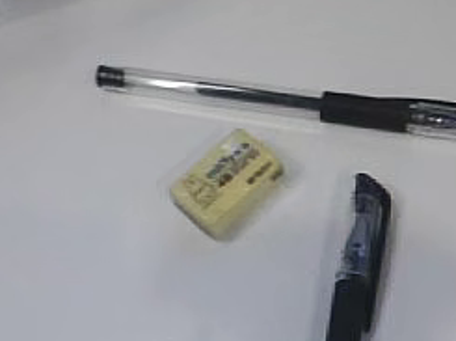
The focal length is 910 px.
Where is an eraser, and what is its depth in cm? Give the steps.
Pixel: (226, 183)
Endpoints: (191, 221), (266, 146)
Apparent size = sqrt((266 - 191)^2 + (221 - 146)^2) = 106 px
Physical size: about 3.5 cm
Distance from the camera = focal length * physical size / apparent size = 910 * 3.5 / 106 = 30.0 cm
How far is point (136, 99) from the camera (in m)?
0.327
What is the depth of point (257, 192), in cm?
29.4
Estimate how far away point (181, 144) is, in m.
0.316
